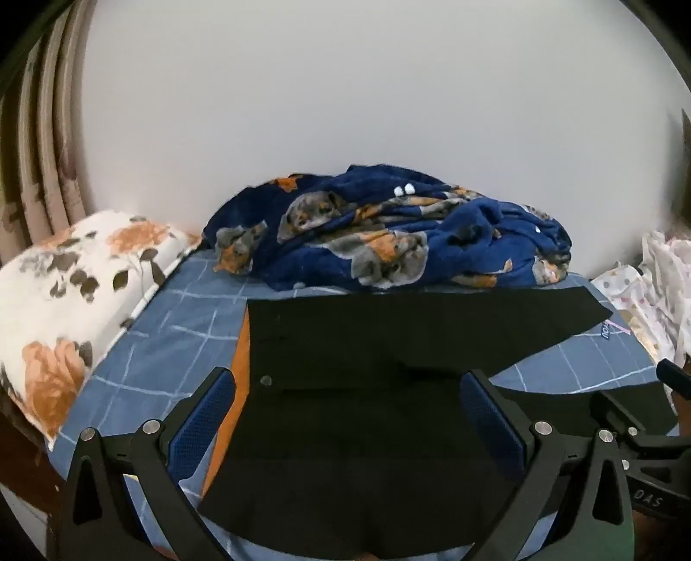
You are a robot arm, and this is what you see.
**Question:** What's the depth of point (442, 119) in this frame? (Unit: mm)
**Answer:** around 476 mm

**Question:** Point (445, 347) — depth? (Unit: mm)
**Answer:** around 358 mm

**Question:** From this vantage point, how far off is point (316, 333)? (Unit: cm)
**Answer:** around 37.1 cm

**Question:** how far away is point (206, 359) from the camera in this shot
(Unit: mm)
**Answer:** around 342 mm

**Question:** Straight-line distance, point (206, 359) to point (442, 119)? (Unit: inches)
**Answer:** around 25.8 in

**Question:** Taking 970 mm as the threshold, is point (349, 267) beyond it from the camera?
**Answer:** no

